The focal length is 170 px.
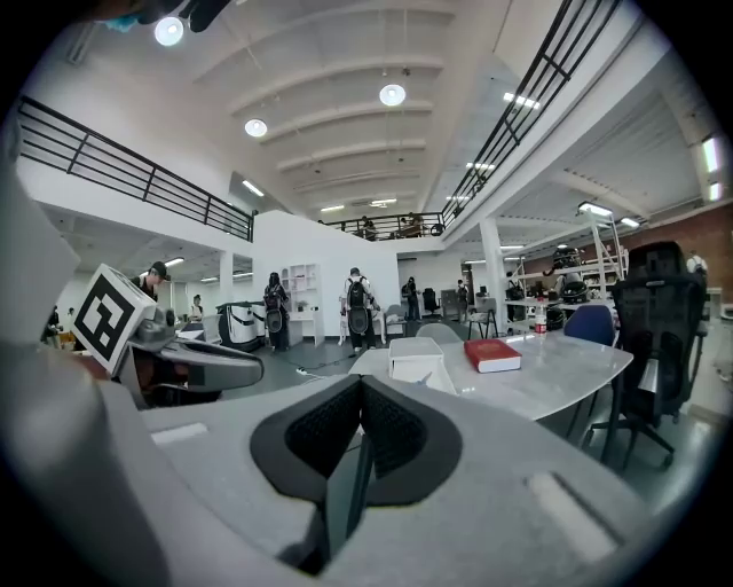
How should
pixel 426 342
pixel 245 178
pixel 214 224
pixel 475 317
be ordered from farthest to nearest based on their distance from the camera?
pixel 245 178, pixel 214 224, pixel 475 317, pixel 426 342

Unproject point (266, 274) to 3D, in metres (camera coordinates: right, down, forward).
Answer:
(-2.469, -0.359, 4.091)

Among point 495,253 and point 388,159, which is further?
point 388,159

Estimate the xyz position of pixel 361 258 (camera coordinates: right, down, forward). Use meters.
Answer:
(-0.033, -0.689, 3.914)

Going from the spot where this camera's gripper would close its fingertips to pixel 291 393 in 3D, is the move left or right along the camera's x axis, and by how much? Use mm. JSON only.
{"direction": "left", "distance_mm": 29}

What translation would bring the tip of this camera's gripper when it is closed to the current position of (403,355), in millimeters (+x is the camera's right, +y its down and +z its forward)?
(157, 195, 496)

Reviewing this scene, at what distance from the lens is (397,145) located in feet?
14.521

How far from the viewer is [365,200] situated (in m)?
6.419

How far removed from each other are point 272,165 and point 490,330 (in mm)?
7551

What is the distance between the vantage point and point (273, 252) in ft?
13.376

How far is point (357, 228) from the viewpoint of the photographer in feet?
18.121

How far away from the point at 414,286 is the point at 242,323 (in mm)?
4799

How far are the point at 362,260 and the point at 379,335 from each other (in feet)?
5.632

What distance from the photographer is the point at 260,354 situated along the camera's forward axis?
2.981 metres

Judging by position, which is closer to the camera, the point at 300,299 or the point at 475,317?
the point at 475,317

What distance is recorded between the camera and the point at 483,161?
252.9 centimetres

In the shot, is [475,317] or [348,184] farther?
[348,184]

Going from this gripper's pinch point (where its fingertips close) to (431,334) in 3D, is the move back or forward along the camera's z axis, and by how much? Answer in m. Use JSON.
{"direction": "forward", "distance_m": 1.052}

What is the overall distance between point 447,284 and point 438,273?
19.51 inches

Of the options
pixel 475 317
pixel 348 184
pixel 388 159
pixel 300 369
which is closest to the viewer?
pixel 300 369

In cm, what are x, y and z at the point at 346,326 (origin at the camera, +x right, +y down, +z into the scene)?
(-37.1, 85.4, 386.3)

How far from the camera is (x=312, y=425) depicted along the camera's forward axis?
0.208 ft

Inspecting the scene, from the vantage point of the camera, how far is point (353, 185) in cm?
604.5

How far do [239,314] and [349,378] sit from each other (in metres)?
3.887

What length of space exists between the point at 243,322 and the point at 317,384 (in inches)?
152.28

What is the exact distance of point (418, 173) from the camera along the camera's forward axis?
5477 mm

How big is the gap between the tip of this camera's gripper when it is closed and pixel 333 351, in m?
3.315
